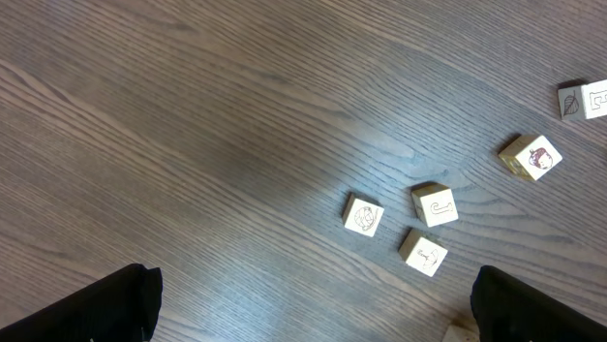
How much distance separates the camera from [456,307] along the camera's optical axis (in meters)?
0.33

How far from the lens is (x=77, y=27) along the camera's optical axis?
1.046 ft

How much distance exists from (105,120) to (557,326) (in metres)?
0.38

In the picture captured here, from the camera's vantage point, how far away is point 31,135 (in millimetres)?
336

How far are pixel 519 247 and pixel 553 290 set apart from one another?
60 mm

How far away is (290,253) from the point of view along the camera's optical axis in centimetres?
33.4

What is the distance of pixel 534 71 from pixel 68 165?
19.15 inches

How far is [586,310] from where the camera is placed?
325 millimetres

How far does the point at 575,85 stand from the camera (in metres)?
0.28

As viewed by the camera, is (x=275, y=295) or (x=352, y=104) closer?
(x=352, y=104)

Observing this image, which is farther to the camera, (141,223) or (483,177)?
(141,223)

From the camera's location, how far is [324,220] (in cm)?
32.7

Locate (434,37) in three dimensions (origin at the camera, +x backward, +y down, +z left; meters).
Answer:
(-0.301, -0.129, -0.126)

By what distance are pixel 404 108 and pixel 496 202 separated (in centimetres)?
13.4

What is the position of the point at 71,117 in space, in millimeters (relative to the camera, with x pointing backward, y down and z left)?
(-330, -56, 246)

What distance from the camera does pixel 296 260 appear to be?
0.33m

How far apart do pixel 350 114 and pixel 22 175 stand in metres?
0.36

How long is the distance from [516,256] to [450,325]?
0.329 feet

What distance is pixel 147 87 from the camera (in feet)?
1.05

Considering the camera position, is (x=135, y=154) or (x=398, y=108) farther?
(x=135, y=154)

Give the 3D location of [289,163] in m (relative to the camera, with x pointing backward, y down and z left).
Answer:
(-0.322, -0.008, 0.014)
